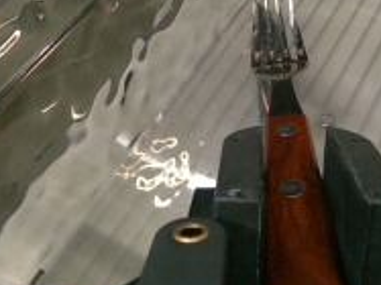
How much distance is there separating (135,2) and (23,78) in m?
0.054

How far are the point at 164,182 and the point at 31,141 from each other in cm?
6.2

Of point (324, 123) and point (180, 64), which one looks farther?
point (180, 64)

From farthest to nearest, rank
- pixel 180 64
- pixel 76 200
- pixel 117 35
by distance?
pixel 180 64, pixel 76 200, pixel 117 35

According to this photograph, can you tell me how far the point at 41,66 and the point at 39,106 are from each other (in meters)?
0.015

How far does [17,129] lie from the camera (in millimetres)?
153

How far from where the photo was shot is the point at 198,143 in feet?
0.678

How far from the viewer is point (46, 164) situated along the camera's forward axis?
0.562ft

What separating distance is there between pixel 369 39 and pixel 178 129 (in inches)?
4.19

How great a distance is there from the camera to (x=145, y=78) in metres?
0.201

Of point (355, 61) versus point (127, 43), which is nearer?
point (127, 43)

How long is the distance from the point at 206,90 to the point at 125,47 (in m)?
0.055

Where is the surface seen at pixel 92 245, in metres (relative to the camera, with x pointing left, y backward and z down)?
(0.040, -0.195, 0.043)

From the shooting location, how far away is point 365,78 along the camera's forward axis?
20.3cm

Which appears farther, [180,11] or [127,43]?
[180,11]

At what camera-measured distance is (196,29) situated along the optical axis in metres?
0.219

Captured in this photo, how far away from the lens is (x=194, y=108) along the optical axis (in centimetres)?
21.7

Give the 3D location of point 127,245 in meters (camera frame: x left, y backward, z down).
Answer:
(0.026, -0.191, 0.043)

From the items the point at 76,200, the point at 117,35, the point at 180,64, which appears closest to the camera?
the point at 117,35

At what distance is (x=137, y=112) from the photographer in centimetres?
20.5

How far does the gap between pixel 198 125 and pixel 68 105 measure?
0.066 m

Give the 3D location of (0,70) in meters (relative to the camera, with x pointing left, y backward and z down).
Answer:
(0.072, -0.180, -0.028)

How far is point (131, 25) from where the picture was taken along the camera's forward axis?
177 millimetres
